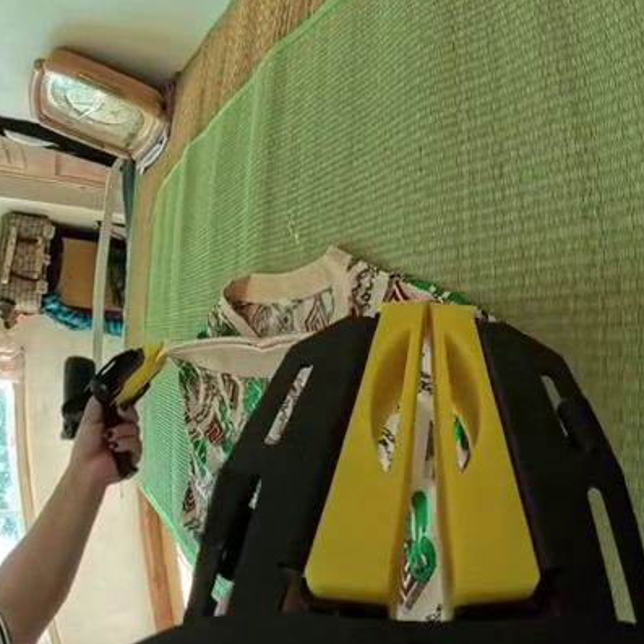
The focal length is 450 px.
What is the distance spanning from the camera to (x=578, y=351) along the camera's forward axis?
0.608 feet

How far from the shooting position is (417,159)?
28.6 centimetres

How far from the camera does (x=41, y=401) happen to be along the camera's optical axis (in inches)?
111.35

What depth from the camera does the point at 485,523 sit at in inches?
2.52

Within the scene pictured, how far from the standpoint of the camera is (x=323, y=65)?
40.9 cm

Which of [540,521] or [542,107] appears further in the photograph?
[542,107]

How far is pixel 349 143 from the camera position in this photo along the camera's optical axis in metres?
0.36

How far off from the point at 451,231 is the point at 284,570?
0.23 meters

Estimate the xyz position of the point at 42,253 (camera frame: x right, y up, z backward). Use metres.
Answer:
(-1.455, 0.335, -2.157)

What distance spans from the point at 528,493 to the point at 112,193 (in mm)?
1425

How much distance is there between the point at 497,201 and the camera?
0.758 ft

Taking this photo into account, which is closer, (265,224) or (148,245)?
(265,224)

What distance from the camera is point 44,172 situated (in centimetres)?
183.8

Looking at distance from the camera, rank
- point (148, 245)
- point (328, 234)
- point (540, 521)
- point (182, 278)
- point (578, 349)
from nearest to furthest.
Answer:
point (540, 521) → point (578, 349) → point (328, 234) → point (182, 278) → point (148, 245)

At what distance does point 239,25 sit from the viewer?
64.7 cm

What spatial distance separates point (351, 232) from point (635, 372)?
237 mm

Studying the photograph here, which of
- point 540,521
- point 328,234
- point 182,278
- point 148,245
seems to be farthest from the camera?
point 148,245

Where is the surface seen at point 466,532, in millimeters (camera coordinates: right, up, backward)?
(21, -33, -64)

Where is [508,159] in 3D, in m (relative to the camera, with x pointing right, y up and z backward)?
(0.100, 0.090, -0.225)

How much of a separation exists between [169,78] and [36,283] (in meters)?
1.67

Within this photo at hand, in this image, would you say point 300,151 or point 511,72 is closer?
point 511,72

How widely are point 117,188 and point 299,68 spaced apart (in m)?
1.03

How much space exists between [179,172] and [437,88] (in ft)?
2.26
